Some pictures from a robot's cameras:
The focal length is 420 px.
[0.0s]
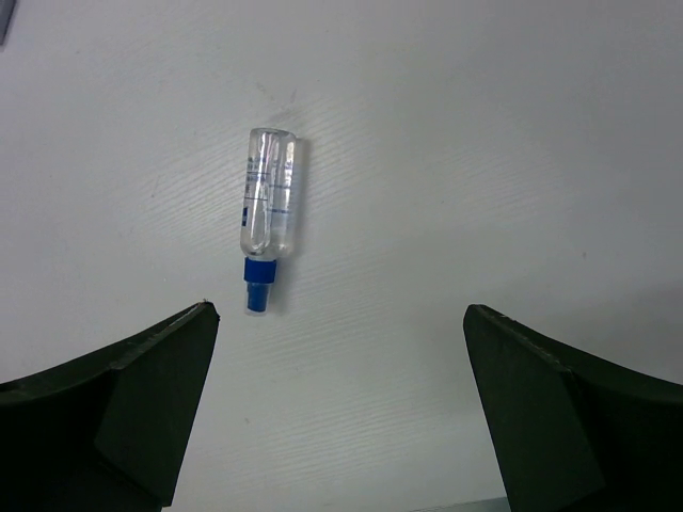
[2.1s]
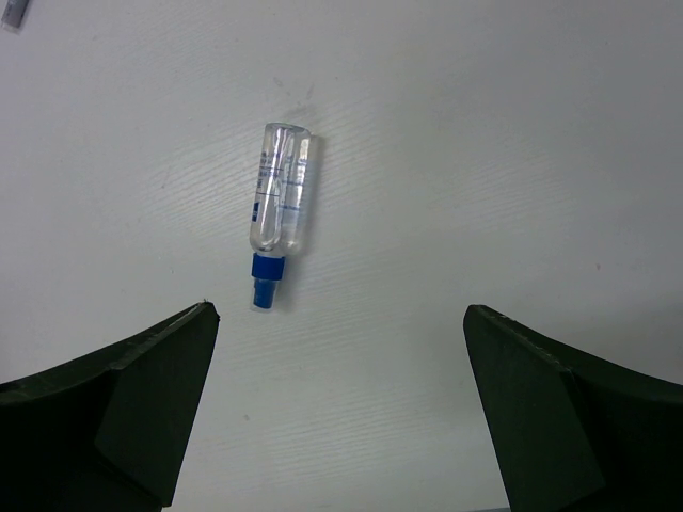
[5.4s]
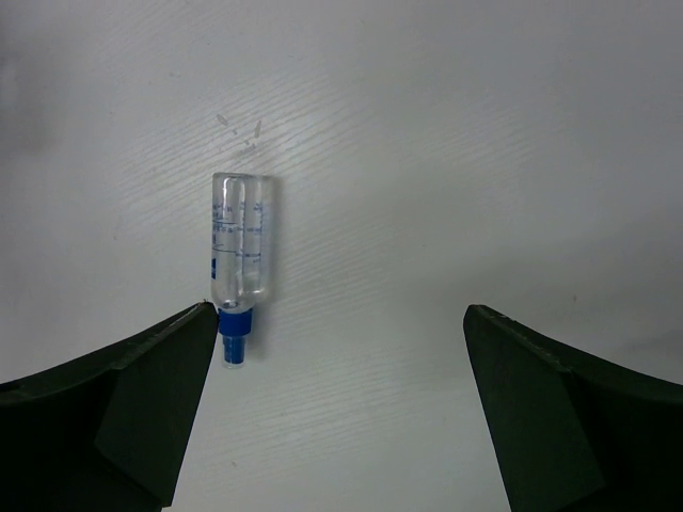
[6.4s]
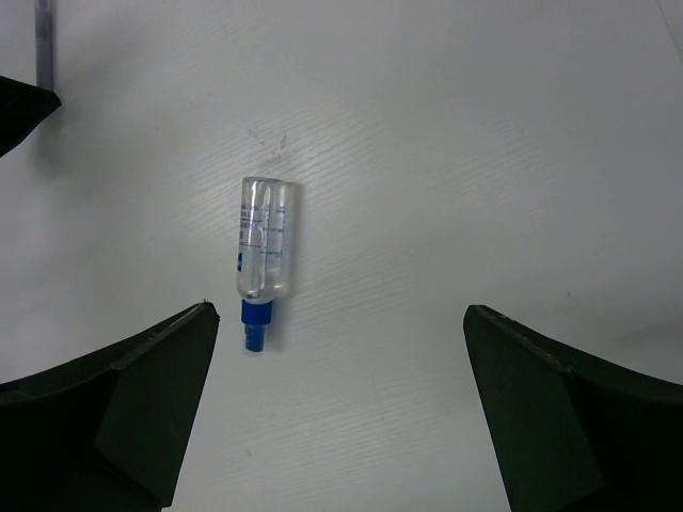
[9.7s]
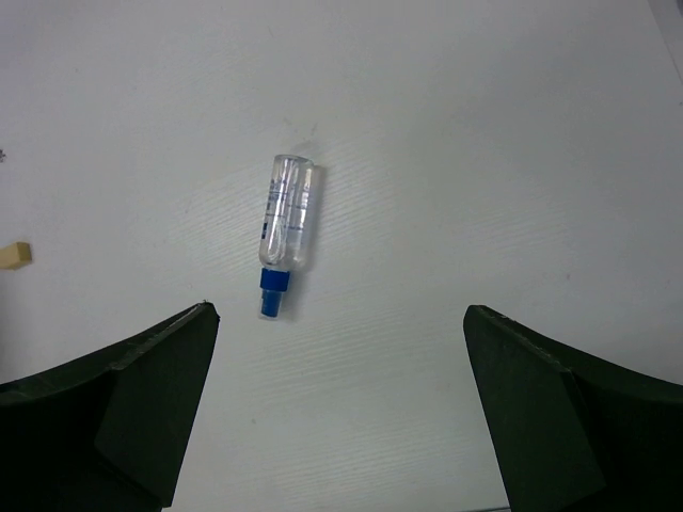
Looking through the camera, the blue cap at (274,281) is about 32.9 centimeters away.
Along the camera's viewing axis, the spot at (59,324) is 43.1 centimeters out.
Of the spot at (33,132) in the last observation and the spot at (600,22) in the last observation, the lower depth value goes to the spot at (600,22) in the last observation.
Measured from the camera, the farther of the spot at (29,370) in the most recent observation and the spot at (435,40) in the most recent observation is the spot at (29,370) in the most recent observation.
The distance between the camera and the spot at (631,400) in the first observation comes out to 6.2 centimeters.
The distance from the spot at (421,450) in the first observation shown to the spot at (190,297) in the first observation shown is 21.0 centimeters.
